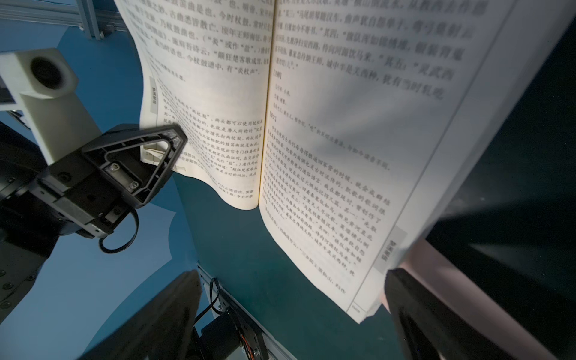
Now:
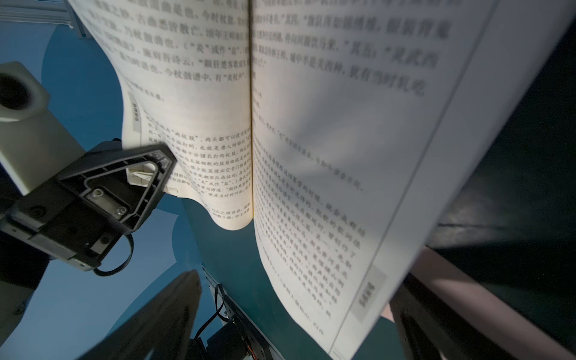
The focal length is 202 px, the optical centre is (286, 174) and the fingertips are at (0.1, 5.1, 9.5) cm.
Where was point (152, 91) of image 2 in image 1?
[177, 72]
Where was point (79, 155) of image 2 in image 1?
[98, 134]
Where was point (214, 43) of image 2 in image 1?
[228, 39]
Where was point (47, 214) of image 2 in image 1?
[71, 180]
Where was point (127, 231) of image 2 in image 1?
[137, 205]
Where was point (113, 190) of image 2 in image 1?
[128, 166]
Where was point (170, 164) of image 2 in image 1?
[181, 143]
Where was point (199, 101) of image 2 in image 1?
[212, 86]
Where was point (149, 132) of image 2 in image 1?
[165, 114]
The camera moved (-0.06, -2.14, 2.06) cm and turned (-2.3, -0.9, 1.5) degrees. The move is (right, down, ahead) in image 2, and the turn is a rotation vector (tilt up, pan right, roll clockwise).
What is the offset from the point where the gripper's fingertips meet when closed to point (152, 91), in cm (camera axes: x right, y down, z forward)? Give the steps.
Same point in image 1: (177, 72)
Lens distortion: small, but non-square pixels can throw off triangulation
Estimated depth: about 9.9 cm
Right of the camera: about -6.6 cm
Down from the camera: about -3.8 cm
From the fingertips = (right, down, depth) - fingertips = (-6.6, -3.8, 9.9) - (0.1, 5.1, 9.5) = (-6.7, -8.9, 0.4) cm
Would the fingertips close on that exact spot? no
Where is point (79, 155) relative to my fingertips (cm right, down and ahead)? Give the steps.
Same point in image 1: (98, 134)
Lens distortion: small, but non-square pixels can throw off triangulation
Estimated depth: about 16.4 cm
Right of the camera: about -16.9 cm
Down from the camera: about -1.4 cm
From the fingertips = (right, down, depth) - fingertips = (-16.9, -1.4, 16.4) - (0.1, 5.1, 9.5) = (-17.0, -6.5, 6.9) cm
Would the fingertips close on that exact spot? no
